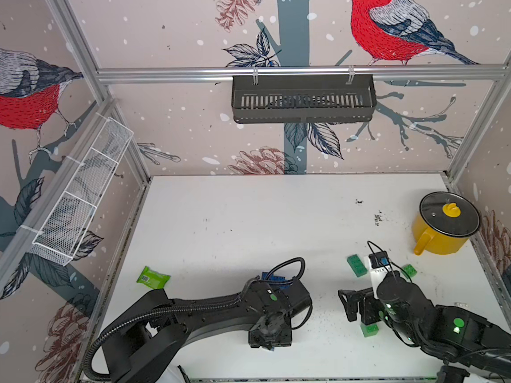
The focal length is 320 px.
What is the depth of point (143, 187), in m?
1.263
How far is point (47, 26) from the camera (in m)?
0.786
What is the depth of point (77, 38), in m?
0.848
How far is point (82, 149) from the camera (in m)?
0.826
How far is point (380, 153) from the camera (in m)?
1.203
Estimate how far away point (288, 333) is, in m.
0.756
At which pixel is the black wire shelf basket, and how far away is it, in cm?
(257, 99), 95.4 cm
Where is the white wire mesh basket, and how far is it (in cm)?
(64, 230), 81.2 cm
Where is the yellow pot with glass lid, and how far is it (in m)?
(445, 221), 0.958 m
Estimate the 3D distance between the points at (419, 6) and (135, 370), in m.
1.004
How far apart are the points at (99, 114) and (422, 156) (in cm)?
108.6
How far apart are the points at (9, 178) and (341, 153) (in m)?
0.971
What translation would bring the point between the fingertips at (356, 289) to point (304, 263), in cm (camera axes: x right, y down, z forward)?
-12.4, -6.3, -0.9
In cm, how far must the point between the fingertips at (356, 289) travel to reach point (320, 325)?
18.1
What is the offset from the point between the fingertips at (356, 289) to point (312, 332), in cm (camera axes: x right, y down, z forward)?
-9.5, 14.0, 9.7
